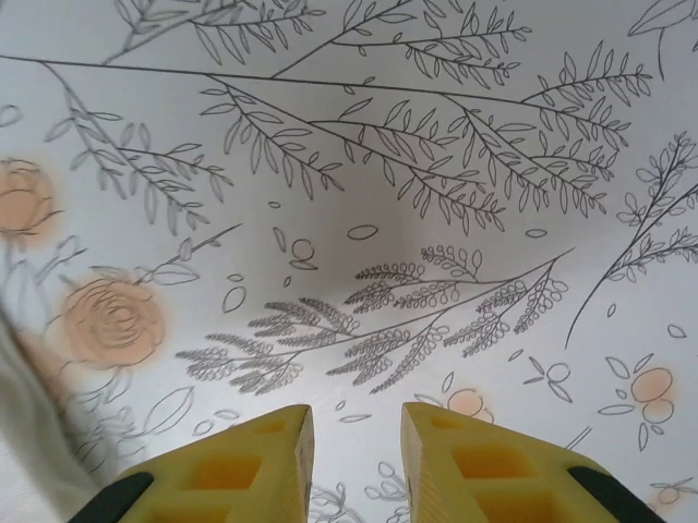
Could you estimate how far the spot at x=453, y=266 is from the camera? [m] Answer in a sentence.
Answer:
Measured from the camera, the spot at x=453, y=266 is 0.117 metres away.
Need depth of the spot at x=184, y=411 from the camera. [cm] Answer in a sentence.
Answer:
The spot at x=184, y=411 has a depth from the camera of 12.5 centimetres.
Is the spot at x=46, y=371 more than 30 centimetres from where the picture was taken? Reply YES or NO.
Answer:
NO.
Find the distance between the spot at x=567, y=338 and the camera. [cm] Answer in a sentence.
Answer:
Relative to the camera, the spot at x=567, y=338 sits at a depth of 12.4 centimetres.
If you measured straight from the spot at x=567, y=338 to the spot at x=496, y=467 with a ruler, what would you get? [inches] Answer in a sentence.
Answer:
As the crow flies, the spot at x=567, y=338 to the spot at x=496, y=467 is 2.6 inches.
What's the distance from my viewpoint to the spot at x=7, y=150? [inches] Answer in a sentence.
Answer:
The camera is separated from the spot at x=7, y=150 by 4.1 inches.
